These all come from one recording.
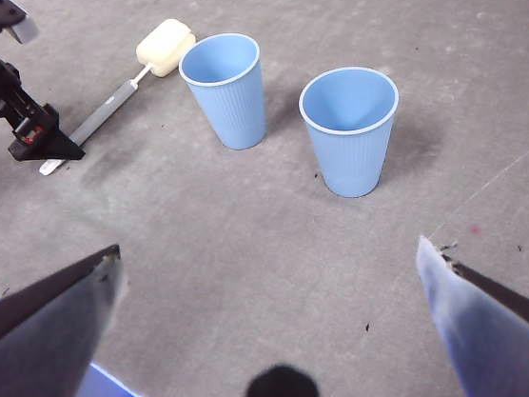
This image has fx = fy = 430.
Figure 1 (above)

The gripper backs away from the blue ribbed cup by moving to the left.
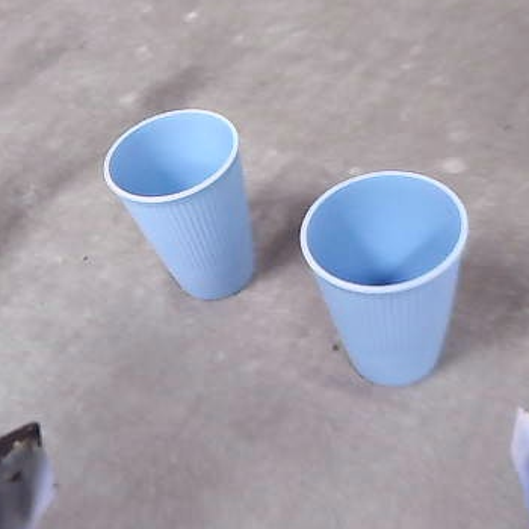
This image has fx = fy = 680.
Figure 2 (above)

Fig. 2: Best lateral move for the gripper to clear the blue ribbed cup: right.
